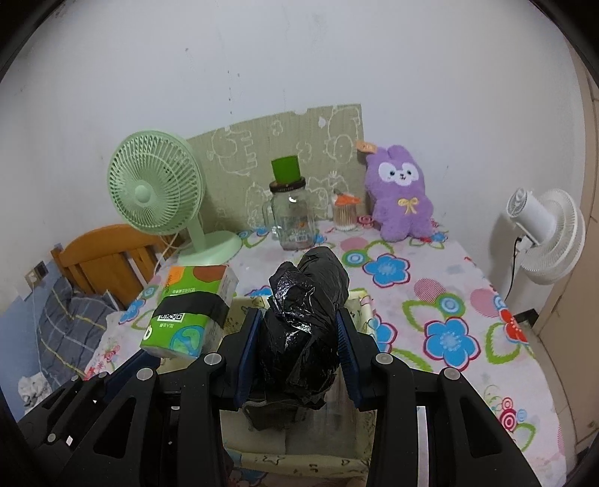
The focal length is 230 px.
Would the purple plush rabbit be left of centre in a horizontally flipped copy of this image?
yes
Which would be harder to squeeze onto a nearly full shelf, the purple plush rabbit or the black plastic bag at (298, 359)?
the purple plush rabbit
